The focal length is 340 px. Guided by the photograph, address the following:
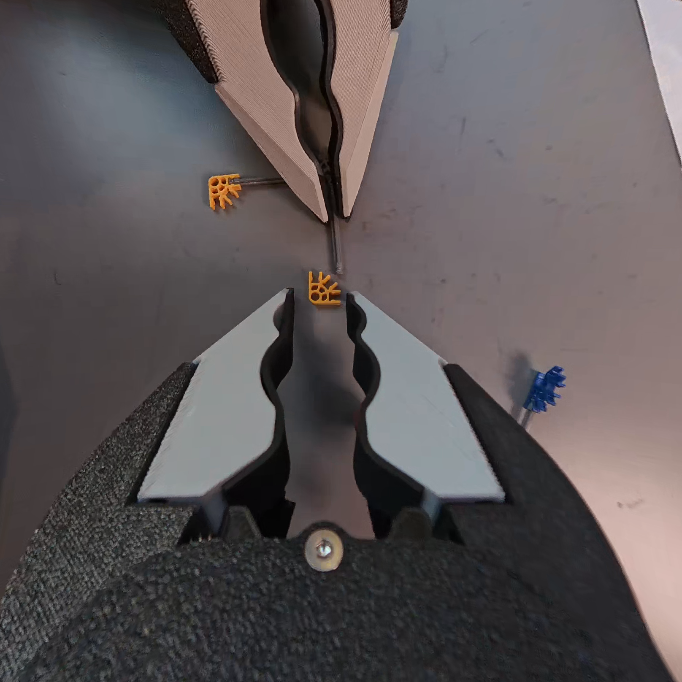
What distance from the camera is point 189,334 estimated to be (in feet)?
0.50

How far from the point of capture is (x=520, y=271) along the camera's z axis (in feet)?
0.53

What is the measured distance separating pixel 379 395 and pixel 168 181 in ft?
0.47

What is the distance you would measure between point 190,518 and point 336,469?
10.0 cm

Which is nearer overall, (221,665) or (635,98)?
(221,665)

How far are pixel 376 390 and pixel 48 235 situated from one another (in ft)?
0.56

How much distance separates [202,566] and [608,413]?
6.97 inches

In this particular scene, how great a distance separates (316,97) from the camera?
158mm

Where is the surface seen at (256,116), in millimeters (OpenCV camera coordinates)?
(-30, -78, 114)

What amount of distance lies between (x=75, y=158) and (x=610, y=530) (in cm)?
29.5

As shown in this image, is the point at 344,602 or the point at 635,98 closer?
the point at 344,602

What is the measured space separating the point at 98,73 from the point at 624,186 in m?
0.26

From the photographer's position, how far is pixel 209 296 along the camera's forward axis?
15.3 cm

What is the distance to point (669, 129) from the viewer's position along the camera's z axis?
0.546 ft

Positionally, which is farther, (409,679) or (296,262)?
(296,262)

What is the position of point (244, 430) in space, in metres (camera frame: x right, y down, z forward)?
(-0.022, 0.020, 0.075)

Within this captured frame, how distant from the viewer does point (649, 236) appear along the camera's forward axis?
0.16m

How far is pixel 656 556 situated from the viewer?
158 millimetres

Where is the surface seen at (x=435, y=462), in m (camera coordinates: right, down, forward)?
(0.019, 0.025, 0.071)

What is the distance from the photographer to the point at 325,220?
0.15 metres

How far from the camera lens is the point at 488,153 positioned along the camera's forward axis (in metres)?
0.16
